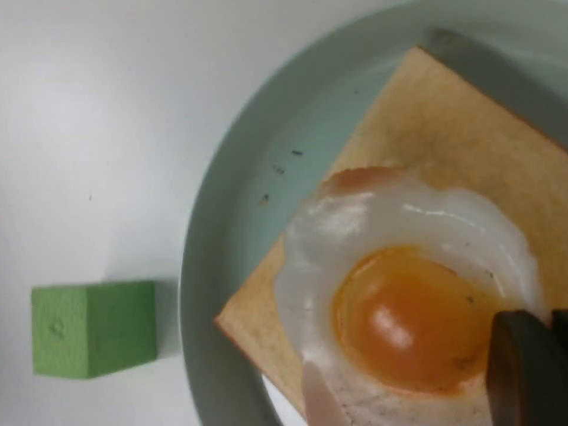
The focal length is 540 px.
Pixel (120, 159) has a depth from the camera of 26.1cm.
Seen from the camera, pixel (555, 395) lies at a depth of 8.0cm.
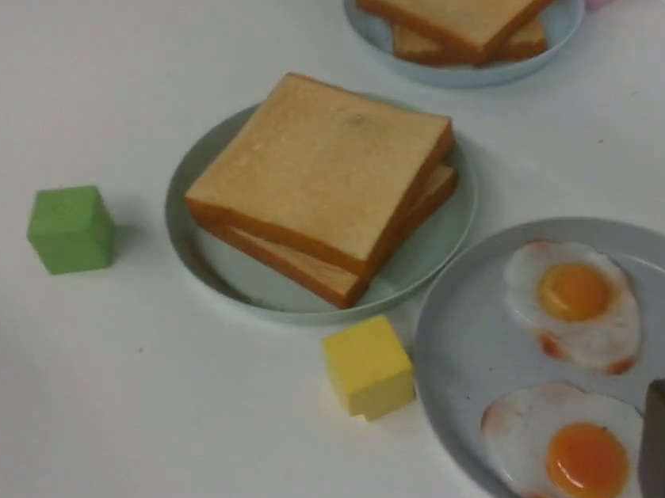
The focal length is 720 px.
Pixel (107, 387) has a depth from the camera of 39.3cm.
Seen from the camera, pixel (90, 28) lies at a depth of 60.5cm.
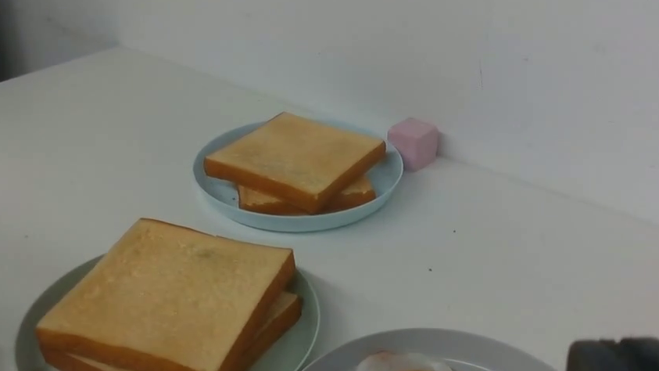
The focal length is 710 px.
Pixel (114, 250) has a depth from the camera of 47.3cm.
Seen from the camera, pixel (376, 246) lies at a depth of 55.7cm.
